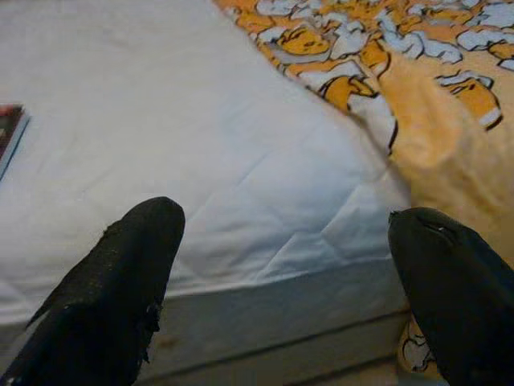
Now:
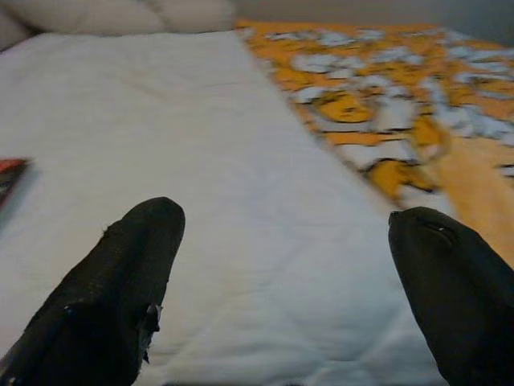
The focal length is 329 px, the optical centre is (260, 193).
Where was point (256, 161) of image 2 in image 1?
[227, 93]
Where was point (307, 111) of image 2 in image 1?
[271, 49]
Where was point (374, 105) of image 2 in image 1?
[332, 38]
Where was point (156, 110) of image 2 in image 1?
[131, 60]
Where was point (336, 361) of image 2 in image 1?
[303, 233]
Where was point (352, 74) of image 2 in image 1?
[312, 13]
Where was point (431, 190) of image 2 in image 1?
[375, 96]
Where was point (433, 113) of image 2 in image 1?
[383, 39]
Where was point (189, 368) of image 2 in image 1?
[186, 247]
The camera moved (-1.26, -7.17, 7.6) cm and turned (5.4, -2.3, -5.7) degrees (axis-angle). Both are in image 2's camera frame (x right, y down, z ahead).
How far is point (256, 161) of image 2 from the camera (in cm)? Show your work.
Match in image 1: (227, 93)
Lens distortion: small
Without the rotation = (227, 93) rotated by (-5.4, 2.3, 5.7) degrees = (249, 124)
Shift in y = 124 − 161 = -37 px
Pixels from centre = 124 − 193 = -69 px
Depth = (focal length × move down − pixels from centre × move ahead) ÷ shift = (329 × (-7.17) − (-69) × 7.6) ÷ (-37) = (-2358.93 − (-524.4)) ÷ (-37) = -1834.53 ÷ (-37) = 49.6 cm
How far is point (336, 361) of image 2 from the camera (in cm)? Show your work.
Match in image 1: (303, 233)
Lens distortion: small
Without the rotation = (303, 233) rotated by (-5.4, 2.3, 5.7) degrees = (311, 270)
Shift in y = 270 − 361 = -91 px
Pixels from centre = 270 − 193 = 77 px
Depth = (focal length × move down − pixels from centre × move ahead) ÷ shift = (329 × (-7.17) − 77 × 7.6) ÷ (-91) = (-2358.93 − 585.2) ÷ (-91) = -2944.13 ÷ (-91) = 32.4 cm
